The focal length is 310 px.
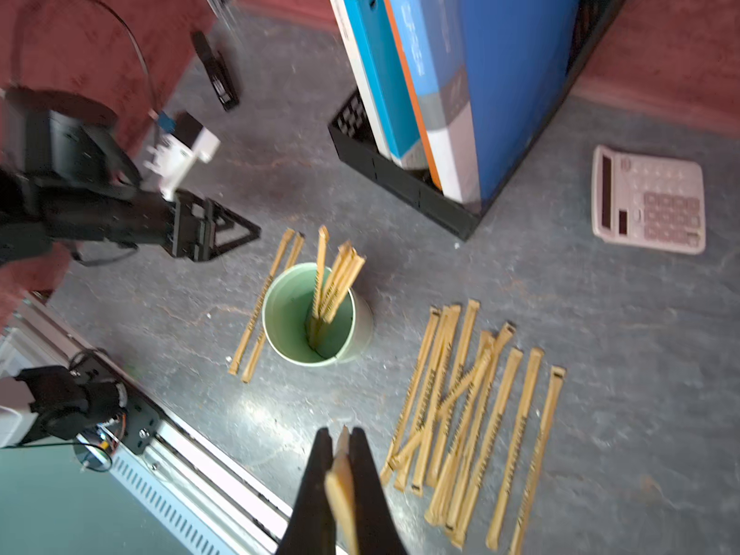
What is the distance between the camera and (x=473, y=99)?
323mm

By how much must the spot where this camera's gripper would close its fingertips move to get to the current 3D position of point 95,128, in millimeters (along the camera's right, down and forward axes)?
(-227, -168, 148)

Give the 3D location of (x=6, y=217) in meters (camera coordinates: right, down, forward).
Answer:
(-0.289, -0.044, 0.222)

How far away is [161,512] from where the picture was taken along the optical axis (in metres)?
0.456

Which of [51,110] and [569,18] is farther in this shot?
[569,18]

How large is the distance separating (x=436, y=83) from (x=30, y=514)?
0.844 metres

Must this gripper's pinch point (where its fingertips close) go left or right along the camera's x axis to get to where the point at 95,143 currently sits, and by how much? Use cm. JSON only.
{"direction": "left", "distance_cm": 23.2}

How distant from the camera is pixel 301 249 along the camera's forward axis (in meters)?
0.518

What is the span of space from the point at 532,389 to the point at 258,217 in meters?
0.489

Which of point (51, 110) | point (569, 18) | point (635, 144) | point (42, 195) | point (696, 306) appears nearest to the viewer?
point (51, 110)

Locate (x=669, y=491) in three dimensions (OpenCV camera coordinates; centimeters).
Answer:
(34.8, 23.3, 40.1)

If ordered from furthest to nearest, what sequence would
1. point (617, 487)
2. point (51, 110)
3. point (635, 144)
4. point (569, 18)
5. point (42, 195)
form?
1. point (635, 144)
2. point (617, 487)
3. point (569, 18)
4. point (42, 195)
5. point (51, 110)

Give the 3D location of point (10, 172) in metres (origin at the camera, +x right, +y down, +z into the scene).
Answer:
(-0.307, -0.084, 0.238)

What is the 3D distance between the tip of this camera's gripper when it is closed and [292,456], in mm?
424

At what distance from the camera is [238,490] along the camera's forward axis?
454mm

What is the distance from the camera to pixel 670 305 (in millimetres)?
440

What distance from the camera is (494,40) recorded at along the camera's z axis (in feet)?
0.988

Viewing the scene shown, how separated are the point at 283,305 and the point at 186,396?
0.873 feet

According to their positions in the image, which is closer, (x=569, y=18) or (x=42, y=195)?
(x=42, y=195)

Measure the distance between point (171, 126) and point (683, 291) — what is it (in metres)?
0.659

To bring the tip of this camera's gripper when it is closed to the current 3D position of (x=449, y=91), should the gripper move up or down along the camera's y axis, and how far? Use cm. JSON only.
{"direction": "up", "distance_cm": 21.0}

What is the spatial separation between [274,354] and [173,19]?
70.2 centimetres

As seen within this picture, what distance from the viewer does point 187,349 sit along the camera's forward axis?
0.508 meters

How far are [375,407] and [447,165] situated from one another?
0.318m

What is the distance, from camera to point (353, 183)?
53.1 centimetres

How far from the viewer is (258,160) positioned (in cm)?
56.6
